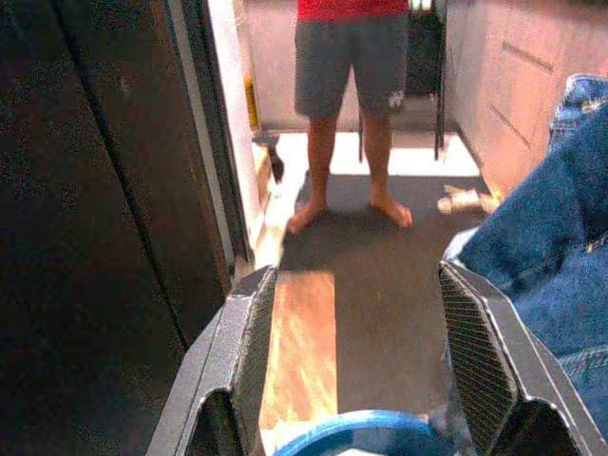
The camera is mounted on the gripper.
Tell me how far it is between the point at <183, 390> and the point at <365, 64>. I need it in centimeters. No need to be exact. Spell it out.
one hundred twenty-four centimetres
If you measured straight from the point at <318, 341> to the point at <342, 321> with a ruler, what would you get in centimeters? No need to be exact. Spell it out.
nine centimetres
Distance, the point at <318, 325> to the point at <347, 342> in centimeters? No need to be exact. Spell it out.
ten centimetres
